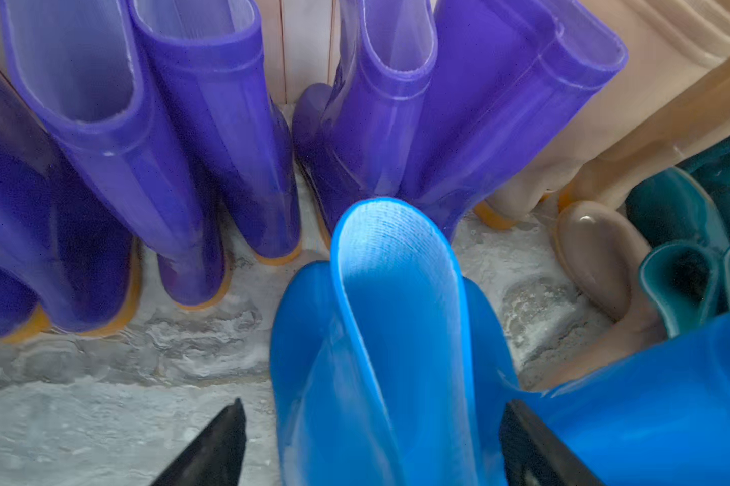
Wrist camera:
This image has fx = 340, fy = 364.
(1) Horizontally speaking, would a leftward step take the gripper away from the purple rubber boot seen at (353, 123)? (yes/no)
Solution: No.
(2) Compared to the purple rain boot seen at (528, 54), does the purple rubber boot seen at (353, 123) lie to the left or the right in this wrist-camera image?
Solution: Left.
